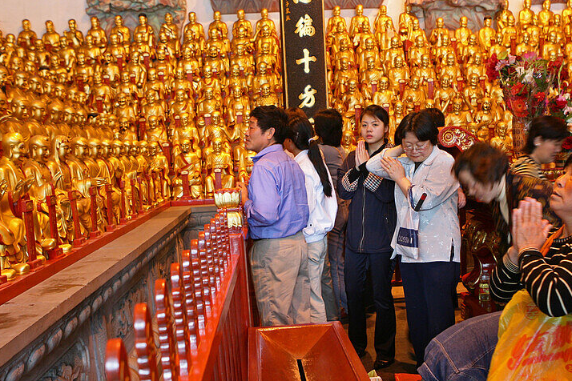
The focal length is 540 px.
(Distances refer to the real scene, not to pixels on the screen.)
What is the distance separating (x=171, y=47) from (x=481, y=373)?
599cm

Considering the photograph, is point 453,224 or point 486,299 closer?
point 453,224

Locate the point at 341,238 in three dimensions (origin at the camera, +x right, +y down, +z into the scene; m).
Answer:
(0.36, 0.32, 3.46)

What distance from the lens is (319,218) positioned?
2.71 meters

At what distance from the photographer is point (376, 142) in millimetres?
2721

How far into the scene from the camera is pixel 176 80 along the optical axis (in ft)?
21.2

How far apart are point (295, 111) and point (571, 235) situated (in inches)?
75.3

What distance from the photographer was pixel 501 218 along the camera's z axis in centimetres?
176

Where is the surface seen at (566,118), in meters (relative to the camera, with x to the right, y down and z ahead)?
(1.64, -0.42, 3.12)

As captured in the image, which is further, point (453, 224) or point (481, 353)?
point (453, 224)

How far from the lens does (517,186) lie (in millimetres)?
1714

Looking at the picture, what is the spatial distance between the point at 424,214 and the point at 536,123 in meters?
0.59

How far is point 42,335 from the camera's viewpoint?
60.1 inches

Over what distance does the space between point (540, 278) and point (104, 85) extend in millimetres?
5977

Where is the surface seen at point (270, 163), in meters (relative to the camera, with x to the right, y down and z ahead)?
(-0.07, -0.11, 2.33)

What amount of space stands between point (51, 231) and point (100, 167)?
0.95 m

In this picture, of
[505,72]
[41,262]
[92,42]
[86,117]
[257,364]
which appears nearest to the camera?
[257,364]

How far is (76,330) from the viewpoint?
1.82 m

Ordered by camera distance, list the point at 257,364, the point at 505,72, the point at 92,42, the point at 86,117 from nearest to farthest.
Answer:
the point at 257,364 → the point at 505,72 → the point at 86,117 → the point at 92,42

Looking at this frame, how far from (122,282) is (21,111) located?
5.96ft

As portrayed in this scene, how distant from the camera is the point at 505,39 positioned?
696cm

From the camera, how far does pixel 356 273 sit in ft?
9.21

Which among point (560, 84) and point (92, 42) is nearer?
point (560, 84)
